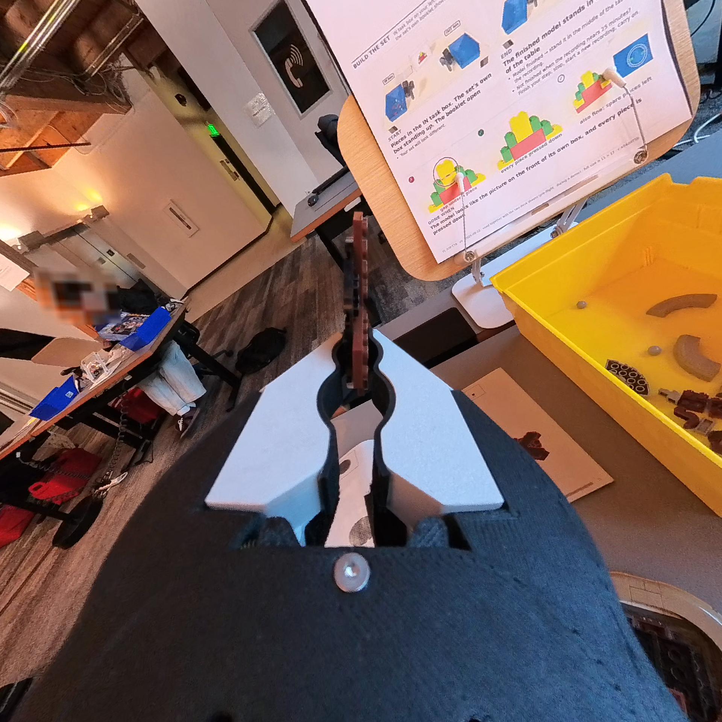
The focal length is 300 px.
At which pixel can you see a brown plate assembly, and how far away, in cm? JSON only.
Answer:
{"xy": [358, 297], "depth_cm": 11.0}

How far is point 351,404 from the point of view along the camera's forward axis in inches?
21.11

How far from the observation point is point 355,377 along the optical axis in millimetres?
116

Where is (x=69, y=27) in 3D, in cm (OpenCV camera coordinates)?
(-374.8, -428.9, 389.3)

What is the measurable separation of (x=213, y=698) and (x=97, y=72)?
23.404ft

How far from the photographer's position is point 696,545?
0.223 m

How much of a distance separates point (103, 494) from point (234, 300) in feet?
9.259

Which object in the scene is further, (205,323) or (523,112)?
(205,323)

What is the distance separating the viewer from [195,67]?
3.326m

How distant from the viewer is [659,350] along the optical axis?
1.020 ft

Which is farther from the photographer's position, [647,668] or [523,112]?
[523,112]

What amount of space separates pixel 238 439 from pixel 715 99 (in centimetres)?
288.0

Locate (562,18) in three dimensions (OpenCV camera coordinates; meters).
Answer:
(0.197, -0.335, 0.296)

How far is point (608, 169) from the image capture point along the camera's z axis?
0.330 meters

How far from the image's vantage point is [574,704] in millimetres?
38

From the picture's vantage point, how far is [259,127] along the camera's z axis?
3659mm

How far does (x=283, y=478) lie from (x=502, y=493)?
0.160ft

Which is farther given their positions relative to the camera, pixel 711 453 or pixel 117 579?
pixel 711 453
